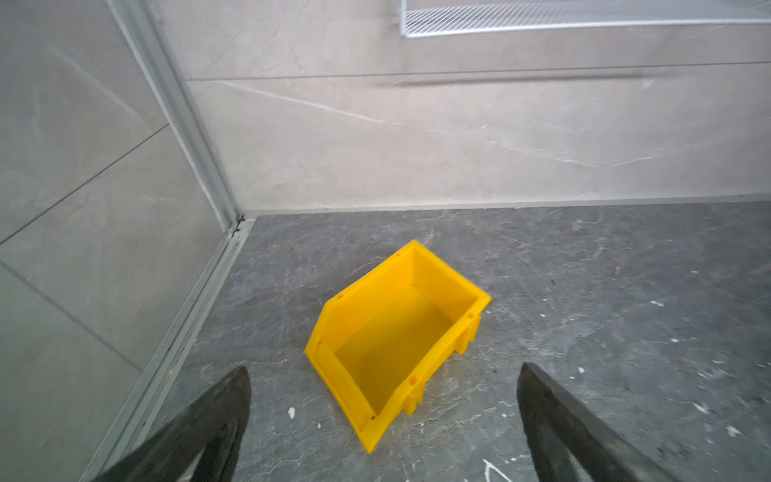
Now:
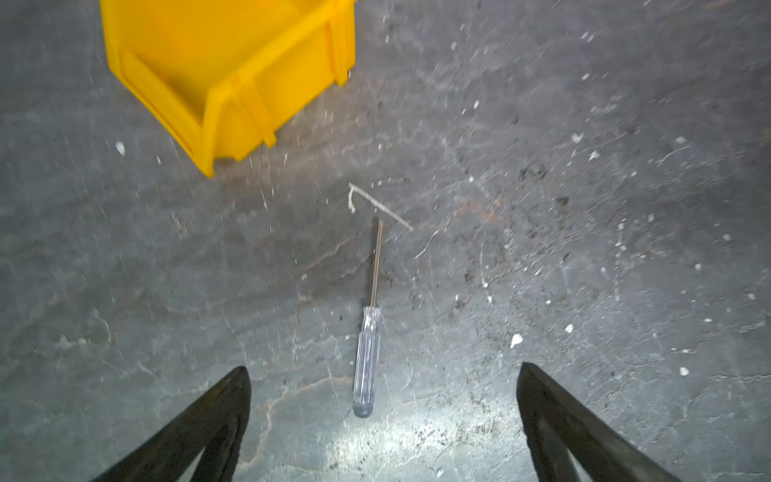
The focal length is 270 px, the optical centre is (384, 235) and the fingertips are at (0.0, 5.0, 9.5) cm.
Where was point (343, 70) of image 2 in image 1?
[465, 345]
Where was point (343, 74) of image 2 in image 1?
[464, 347]
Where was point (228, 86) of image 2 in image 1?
[408, 385]
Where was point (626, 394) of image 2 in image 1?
out of view
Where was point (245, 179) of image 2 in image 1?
[388, 450]
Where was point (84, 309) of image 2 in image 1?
out of view
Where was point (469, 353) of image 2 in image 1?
out of view
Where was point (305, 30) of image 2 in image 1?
[455, 336]
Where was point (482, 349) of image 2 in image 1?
out of view
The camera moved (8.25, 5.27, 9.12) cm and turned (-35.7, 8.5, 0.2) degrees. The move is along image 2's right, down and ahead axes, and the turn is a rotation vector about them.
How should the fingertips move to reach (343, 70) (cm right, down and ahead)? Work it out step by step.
Same point in image 1: (465, 345)
Lens distortion: small, but non-square pixels can throw off triangulation
Depth by eye ≈ 24.6 cm
Right of the camera ≈ -3.7 cm
Down from the camera ≈ -14.0 cm
From the fingertips = (right, down, depth) - fingertips = (-3.7, -14.0, 24.6) - (0.0, 5.0, 9.5) = (-3.7, -19.0, 15.1) cm
Between the fingers? no
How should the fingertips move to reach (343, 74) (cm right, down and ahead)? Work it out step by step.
Same point in image 1: (464, 347)
Lens distortion: small, but non-square pixels can throw off triangulation
Depth by eye ≈ 25.2 cm
Right of the camera ≈ -3.8 cm
Down from the camera ≈ -14.0 cm
From the fingertips = (right, down, depth) - fingertips = (-3.8, -14.0, 25.2) - (0.0, 5.0, 9.5) = (-3.8, -19.0, 15.7) cm
Between the fingers? no
